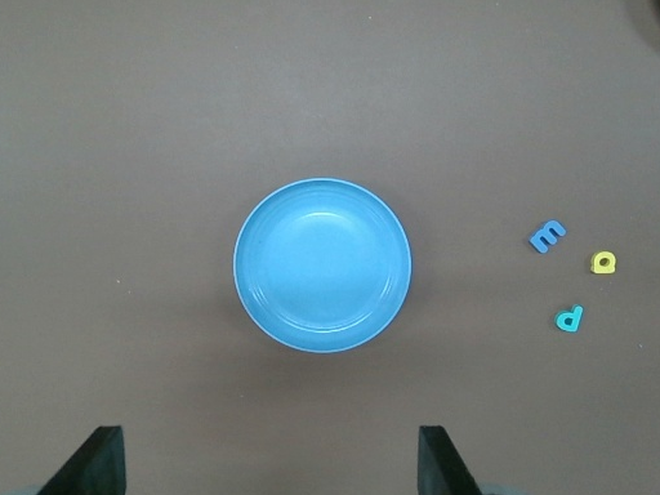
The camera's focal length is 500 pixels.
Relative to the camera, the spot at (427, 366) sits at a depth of 0.596 meters.
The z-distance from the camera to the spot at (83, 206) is 0.565 meters.
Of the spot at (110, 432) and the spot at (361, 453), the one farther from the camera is the spot at (361, 453).
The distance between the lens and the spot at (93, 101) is 0.549 meters.
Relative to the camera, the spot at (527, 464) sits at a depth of 0.614 meters.
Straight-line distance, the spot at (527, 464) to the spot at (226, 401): 0.373 meters.
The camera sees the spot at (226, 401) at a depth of 0.598 meters.
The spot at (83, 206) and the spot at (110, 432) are 0.489 meters apart.
